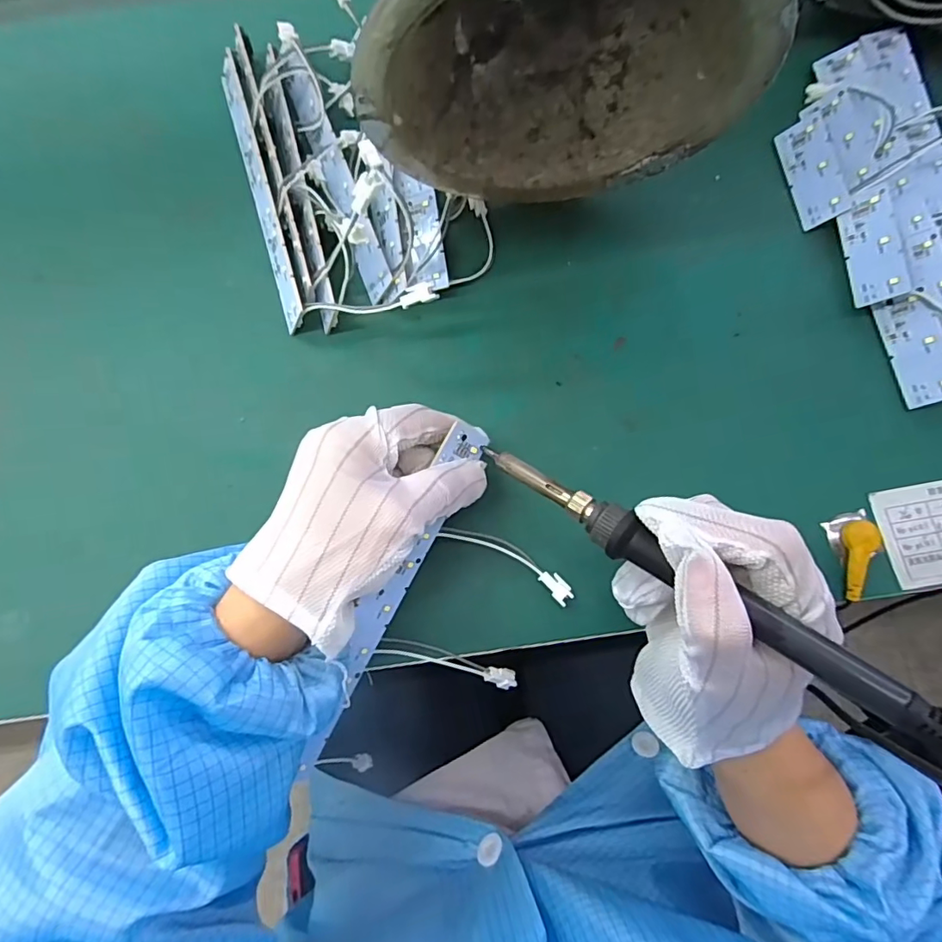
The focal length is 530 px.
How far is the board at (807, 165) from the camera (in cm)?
31.4
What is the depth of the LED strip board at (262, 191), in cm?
32.3
